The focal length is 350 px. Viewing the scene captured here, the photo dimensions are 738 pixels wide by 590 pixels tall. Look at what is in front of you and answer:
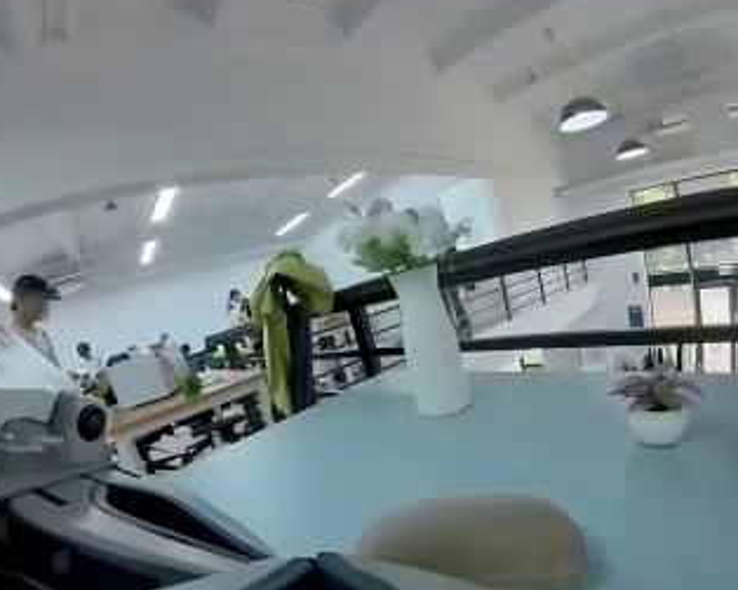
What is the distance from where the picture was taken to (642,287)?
5529mm

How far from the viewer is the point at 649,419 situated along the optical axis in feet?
1.00

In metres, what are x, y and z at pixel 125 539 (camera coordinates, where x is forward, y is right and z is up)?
(0.087, -0.085, -0.082)

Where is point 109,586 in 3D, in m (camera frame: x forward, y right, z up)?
(0.076, -0.090, -0.098)

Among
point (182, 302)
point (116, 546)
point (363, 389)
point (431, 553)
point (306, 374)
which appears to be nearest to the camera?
point (116, 546)

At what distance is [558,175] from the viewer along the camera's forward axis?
6.37 meters

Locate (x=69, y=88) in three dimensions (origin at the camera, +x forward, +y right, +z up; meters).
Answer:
(1.865, -1.944, 1.549)

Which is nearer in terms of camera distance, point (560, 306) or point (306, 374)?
point (306, 374)

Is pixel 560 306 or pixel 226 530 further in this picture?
pixel 560 306

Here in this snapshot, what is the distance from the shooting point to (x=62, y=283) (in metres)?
3.88

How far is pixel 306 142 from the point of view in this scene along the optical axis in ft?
9.97

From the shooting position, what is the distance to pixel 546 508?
0.21 meters

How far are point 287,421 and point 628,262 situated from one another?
22.856ft

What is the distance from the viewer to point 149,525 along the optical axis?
0.10m

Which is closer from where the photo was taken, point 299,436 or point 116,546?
point 116,546

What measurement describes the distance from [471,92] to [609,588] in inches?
226.05

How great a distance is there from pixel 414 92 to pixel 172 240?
11.996ft

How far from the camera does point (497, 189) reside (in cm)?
489.4

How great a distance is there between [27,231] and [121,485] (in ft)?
16.86

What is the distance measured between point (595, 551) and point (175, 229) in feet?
17.80

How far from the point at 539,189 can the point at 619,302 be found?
2.28m

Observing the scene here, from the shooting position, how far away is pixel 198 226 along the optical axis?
16.001 feet

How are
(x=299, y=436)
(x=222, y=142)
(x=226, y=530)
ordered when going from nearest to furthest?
1. (x=226, y=530)
2. (x=299, y=436)
3. (x=222, y=142)
